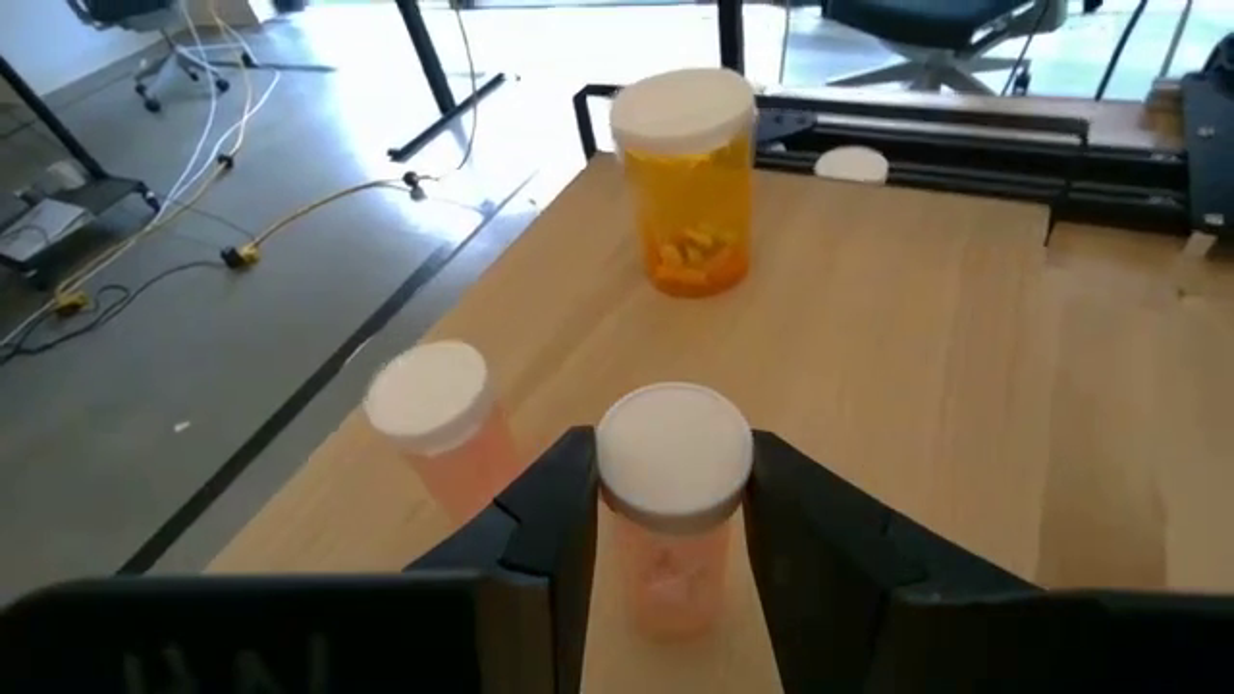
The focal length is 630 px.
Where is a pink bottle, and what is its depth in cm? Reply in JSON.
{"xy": [666, 550], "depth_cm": 10.6}
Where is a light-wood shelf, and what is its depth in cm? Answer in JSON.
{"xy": [907, 347], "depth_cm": 19.5}
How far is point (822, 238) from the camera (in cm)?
23.8
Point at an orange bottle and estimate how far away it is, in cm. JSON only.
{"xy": [693, 184], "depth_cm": 19.3}
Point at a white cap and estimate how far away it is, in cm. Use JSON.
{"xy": [673, 453], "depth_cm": 10.2}
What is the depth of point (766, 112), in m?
0.55
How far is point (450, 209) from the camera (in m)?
2.37
